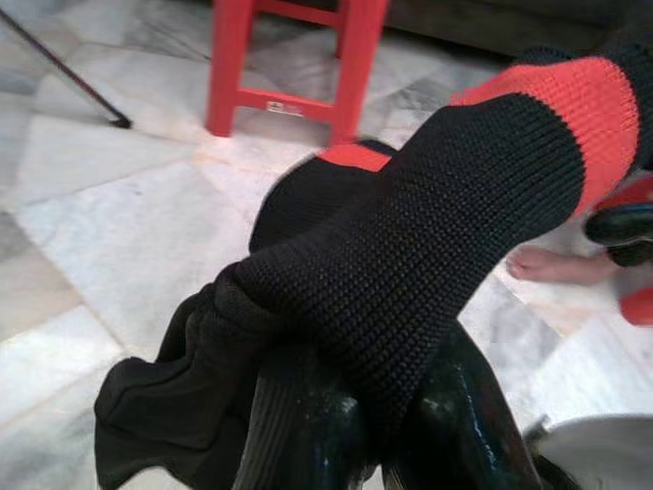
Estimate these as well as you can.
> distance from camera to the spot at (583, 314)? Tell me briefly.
The spot at (583, 314) sits 90.5 centimeters from the camera.
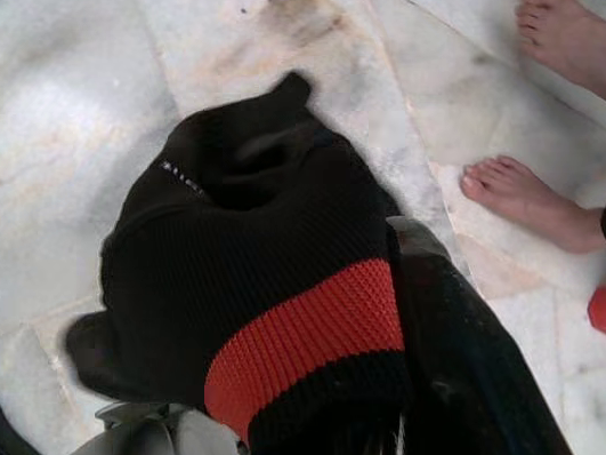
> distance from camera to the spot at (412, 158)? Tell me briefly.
The spot at (412, 158) sits 69.4 centimeters from the camera.
